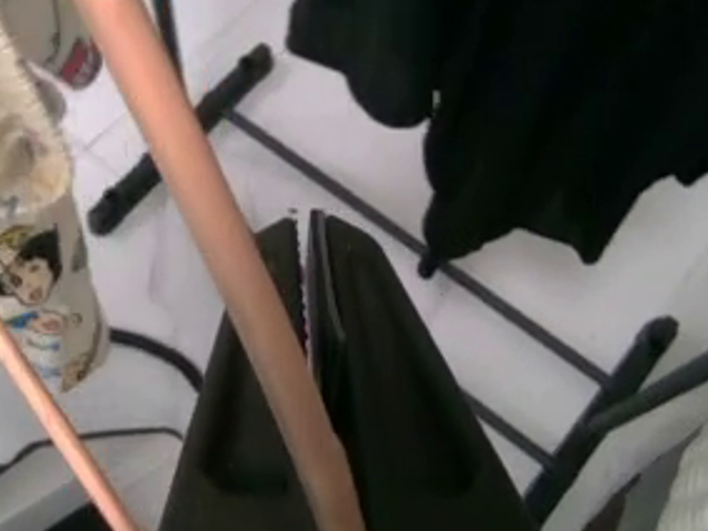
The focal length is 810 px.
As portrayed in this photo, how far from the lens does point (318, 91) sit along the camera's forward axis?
4.325 ft

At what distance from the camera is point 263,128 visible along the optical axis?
4.197ft

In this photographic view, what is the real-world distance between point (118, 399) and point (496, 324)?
54.6 cm

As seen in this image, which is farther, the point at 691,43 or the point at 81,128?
the point at 81,128

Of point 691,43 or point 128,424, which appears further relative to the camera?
point 128,424

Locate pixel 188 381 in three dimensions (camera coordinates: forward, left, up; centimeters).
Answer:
(110.6, 23.0, -16.2)

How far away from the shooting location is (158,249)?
1.188 meters

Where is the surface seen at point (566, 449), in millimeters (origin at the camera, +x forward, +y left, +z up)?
(1123, -278, -245)

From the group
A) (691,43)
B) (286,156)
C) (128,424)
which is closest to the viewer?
(691,43)

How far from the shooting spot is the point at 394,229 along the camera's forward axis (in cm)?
122.9

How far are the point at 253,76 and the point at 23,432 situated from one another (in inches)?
25.56

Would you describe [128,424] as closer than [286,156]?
Yes

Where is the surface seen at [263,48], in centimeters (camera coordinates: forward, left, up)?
(131.1, 14.8, 35.2)

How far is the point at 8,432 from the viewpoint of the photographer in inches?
41.79

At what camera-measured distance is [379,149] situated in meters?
1.286

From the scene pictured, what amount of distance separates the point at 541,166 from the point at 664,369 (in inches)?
24.20

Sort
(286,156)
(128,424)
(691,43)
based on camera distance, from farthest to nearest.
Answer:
1. (286,156)
2. (128,424)
3. (691,43)

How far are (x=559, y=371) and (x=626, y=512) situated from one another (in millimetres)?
287

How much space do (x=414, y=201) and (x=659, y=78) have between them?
2.182 ft

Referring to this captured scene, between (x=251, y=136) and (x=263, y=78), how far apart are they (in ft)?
0.364

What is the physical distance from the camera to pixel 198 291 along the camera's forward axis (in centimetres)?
116.3

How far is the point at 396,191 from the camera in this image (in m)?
1.262

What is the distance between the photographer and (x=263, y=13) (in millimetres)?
1371
